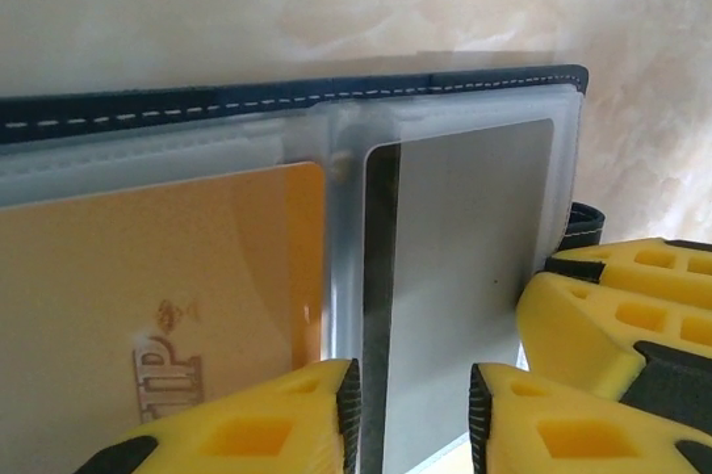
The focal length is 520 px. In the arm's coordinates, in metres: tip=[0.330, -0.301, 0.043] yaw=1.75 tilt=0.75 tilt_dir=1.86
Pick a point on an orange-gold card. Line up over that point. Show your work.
Orange-gold card: at (155, 301)
Where the gripper would land: (363, 344)
Gap right in the image: about -0.035 m
Gap up in the image: about 0.025 m
Image right, in the arm's axes = (cos(yaw), sin(yaw)) = (cos(1.75), sin(1.75)) = (-0.178, 0.984)
Image up, in the arm's axes = (-sin(yaw), cos(yaw)) = (-0.984, -0.178)
Move = gap right * image right + gap up * image up = -0.035 * (-0.178, 0.984) + 0.025 * (-0.984, -0.178) = (-0.018, -0.039) m
Target = tip + move = (0.330, -0.301) + (-0.018, -0.039) = (0.312, -0.340) m
Length of the move = sqrt((-0.018)^2 + (-0.039)^2) = 0.043 m
Lined up before moving (within 0.02 m)? 0.043 >= 0.02, so no
